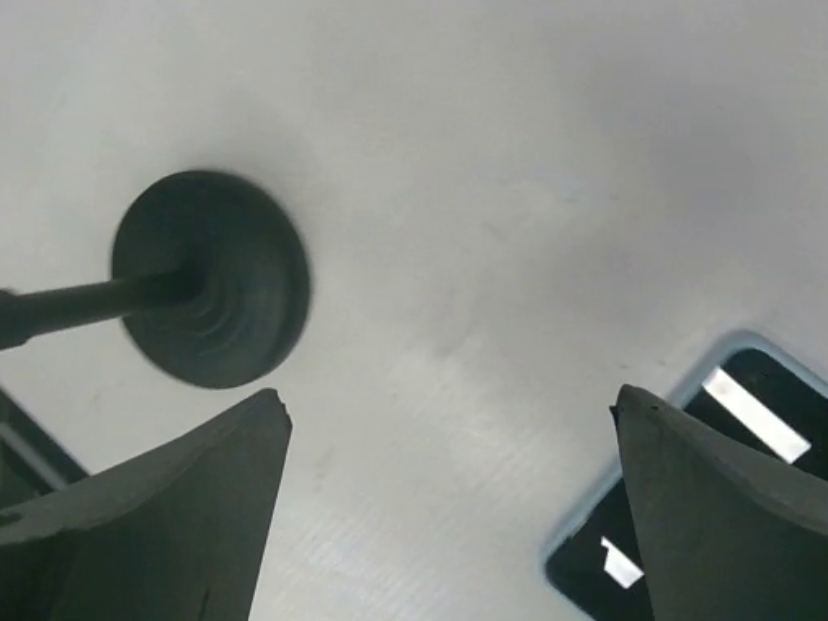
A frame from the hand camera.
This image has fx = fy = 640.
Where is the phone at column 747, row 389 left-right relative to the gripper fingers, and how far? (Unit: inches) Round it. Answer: Right 5 inches
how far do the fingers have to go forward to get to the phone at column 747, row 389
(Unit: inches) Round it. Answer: 3 inches
